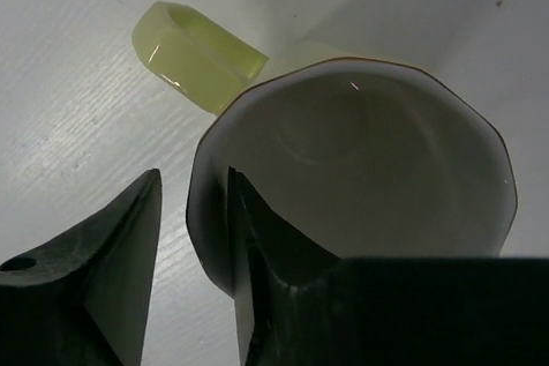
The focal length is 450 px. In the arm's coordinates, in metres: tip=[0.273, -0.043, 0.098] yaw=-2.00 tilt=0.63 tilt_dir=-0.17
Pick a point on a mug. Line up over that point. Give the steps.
Mug: at (359, 148)
Going straight down, the gripper lands at: (233, 116)
Gap right in the picture ≈ 0.062 m
Gap up in the picture ≈ -0.011 m
Picture right, in the arm's axes = (cos(yaw), sin(yaw)) = (cos(-2.00), sin(-2.00)) = (-0.416, -0.909)
Picture up, in the arm's axes = (-sin(yaw), cos(yaw)) = (0.909, -0.416)
Move = gap right * picture right + gap up * picture up = 0.062 * (-0.416, -0.909) + (-0.011) * (0.909, -0.416) = (-0.036, -0.052) m
Goal = tip + move = (0.273, -0.043) + (-0.036, -0.052) = (0.237, -0.095) m
Distance to move = sqrt((-0.036)^2 + (-0.052)^2) = 0.063 m
Lined up before the move (within 0.02 m)? 0.063 >= 0.02, so no
